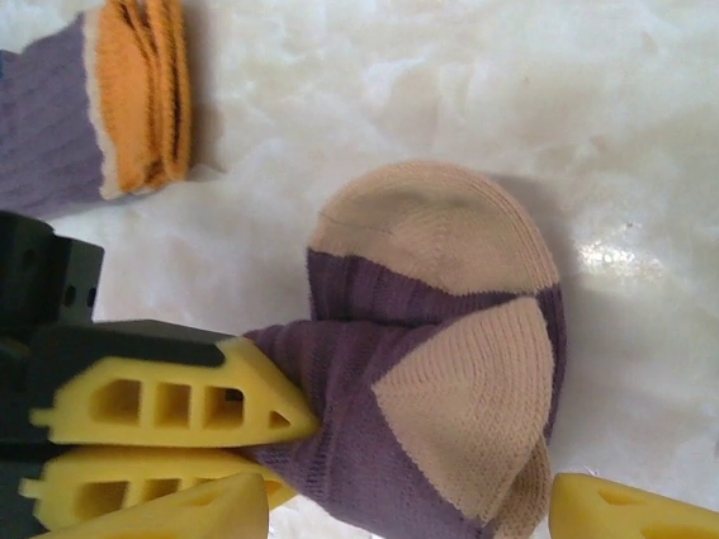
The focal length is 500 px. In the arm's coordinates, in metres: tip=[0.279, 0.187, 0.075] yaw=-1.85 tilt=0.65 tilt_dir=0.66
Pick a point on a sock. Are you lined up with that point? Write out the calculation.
Sock: at (94, 95)
Spot straight below the gripper: (453, 464)
Gap right in the picture ≈ -0.190 m
Gap up in the picture ≈ 0.120 m
Picture right, in the arm's axes = (cos(yaw), sin(yaw)) = (cos(-1.85), sin(-1.85)) = (-0.276, -0.961)
Picture up, in the arm's axes = (-sin(yaw), cos(yaw)) = (0.961, -0.276)
Move = gap right × picture right + gap up × picture up = -0.190 × (-0.276, -0.961) + 0.120 × (0.961, -0.276) = (0.168, 0.149) m
New position = tip + move = (0.279, 0.187) + (0.168, 0.149) = (0.447, 0.336) m
Length of the move = √(0.168² + 0.149²) = 0.225 m
Lined up (within 0.02 m)? 0.225 ≥ 0.02, so no
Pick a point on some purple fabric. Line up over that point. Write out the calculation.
Purple fabric: at (48, 149)
Spot straight below the gripper: (453, 464)
Gap right in the picture ≈ -0.236 m
Gap up in the picture ≈ 0.104 m
Picture right, in the arm's axes = (cos(yaw), sin(yaw)) = (cos(-1.85), sin(-1.85)) = (-0.276, -0.961)
Picture up, in the arm's axes = (-sin(yaw), cos(yaw)) = (0.961, -0.276)
Move = gap right × picture right + gap up × picture up = -0.236 × (-0.276, -0.961) + 0.104 × (0.961, -0.276) = (0.165, 0.198) m
New position = tip + move = (0.279, 0.187) + (0.165, 0.198) = (0.444, 0.385) m
Length of the move = √(0.165² + 0.198²) = 0.258 m
Lined up before moving (within 0.02 m)? 0.258 ≥ 0.02, so no
